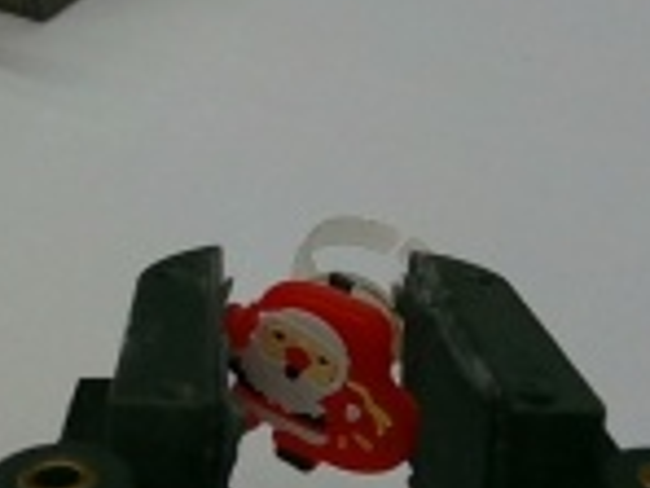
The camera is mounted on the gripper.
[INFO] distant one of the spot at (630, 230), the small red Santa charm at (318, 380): The spot at (630, 230).
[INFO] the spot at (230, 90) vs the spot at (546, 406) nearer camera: The spot at (546, 406).
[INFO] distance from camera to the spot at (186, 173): 30.6 cm.
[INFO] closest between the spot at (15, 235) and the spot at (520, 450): The spot at (520, 450).
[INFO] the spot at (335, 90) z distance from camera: 33.9 cm.
